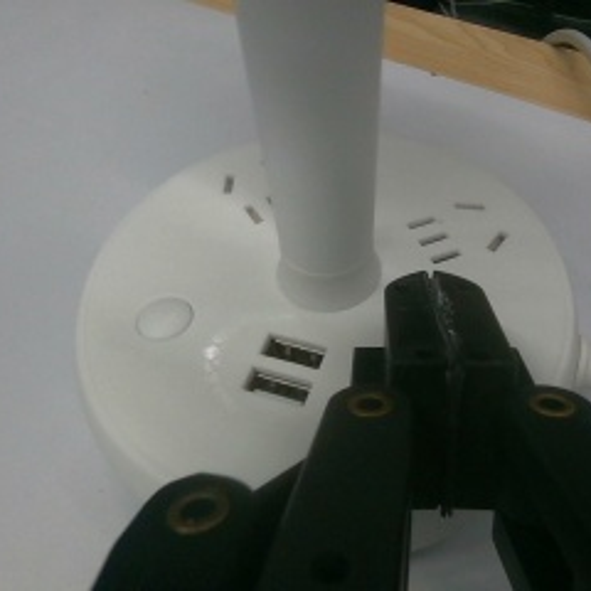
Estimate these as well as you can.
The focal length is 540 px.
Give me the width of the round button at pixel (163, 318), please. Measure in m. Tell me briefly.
Maybe 0.012 m.
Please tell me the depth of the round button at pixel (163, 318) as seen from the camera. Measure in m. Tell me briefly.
0.118 m from the camera.
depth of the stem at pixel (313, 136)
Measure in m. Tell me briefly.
Around 0.088 m.
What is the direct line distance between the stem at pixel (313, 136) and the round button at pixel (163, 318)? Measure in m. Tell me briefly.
Estimated: 0.057 m.
